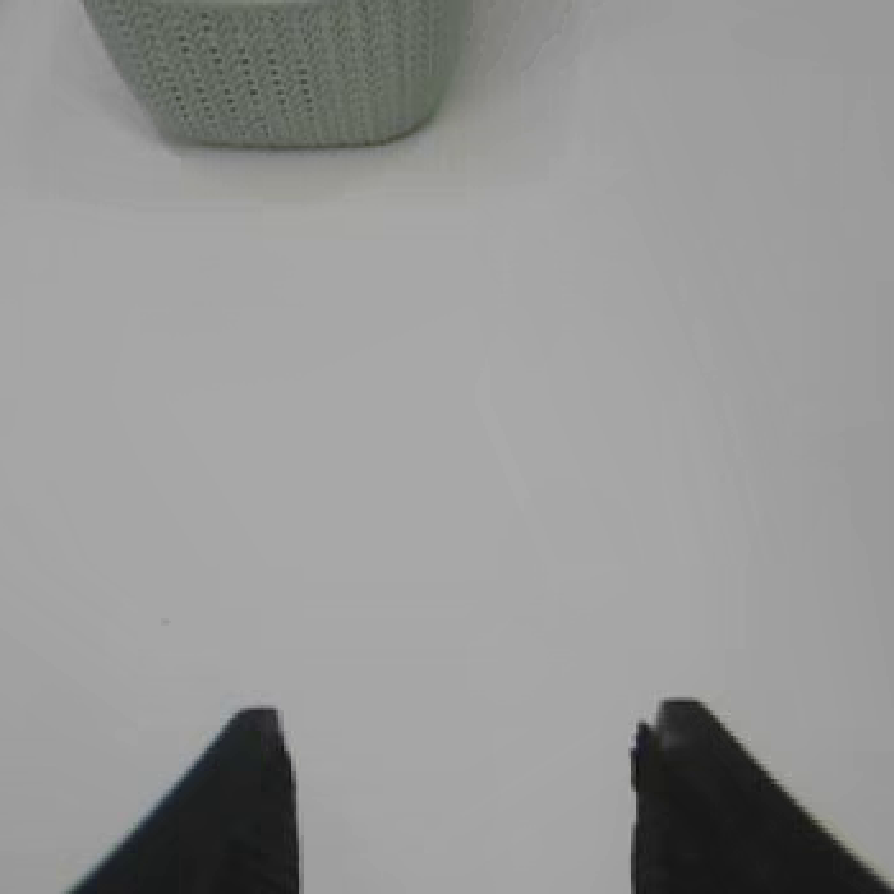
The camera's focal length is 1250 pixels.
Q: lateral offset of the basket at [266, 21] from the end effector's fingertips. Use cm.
6.1 centimetres left.
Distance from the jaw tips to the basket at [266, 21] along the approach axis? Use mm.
380 millimetres.
